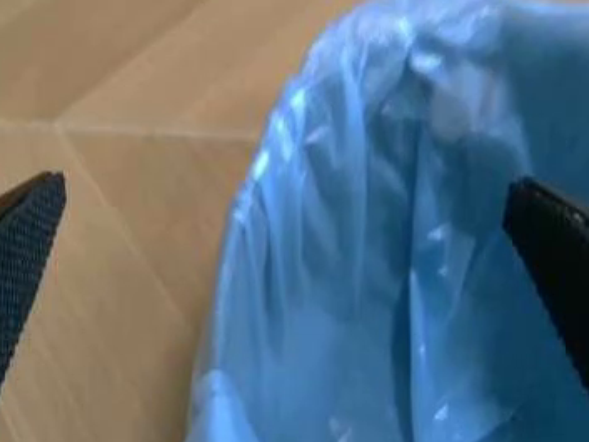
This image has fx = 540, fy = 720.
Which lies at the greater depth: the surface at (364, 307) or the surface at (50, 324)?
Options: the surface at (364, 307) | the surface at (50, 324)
the surface at (50, 324)
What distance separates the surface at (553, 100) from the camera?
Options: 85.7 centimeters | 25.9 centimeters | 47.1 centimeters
25.9 centimeters
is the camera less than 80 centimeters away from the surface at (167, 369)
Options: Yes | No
Yes
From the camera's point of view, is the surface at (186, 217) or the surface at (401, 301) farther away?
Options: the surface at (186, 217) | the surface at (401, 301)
the surface at (186, 217)
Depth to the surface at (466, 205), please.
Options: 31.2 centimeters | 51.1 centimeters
31.2 centimeters
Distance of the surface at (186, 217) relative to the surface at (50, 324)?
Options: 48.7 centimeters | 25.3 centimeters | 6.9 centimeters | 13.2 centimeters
13.2 centimeters
